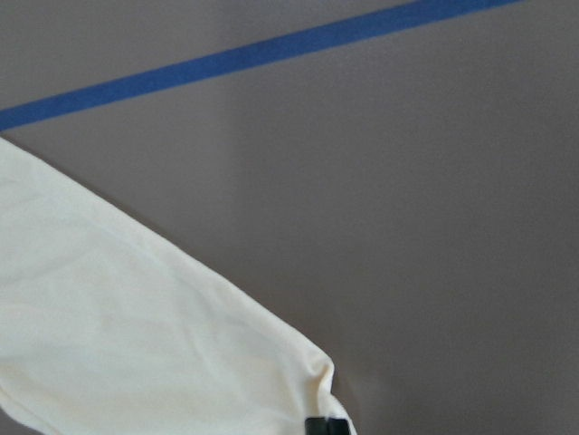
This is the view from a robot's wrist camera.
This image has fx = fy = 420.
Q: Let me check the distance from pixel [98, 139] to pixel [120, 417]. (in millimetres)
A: 133 millimetres
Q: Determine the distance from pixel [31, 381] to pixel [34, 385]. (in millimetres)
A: 3 millimetres
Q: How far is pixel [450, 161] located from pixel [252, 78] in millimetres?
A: 90 millimetres
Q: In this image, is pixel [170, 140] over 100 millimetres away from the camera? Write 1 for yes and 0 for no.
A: 1
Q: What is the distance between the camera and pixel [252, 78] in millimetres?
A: 182 millimetres
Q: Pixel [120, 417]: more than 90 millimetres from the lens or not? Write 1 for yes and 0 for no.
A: 1
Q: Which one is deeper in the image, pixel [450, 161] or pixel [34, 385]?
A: pixel [34, 385]
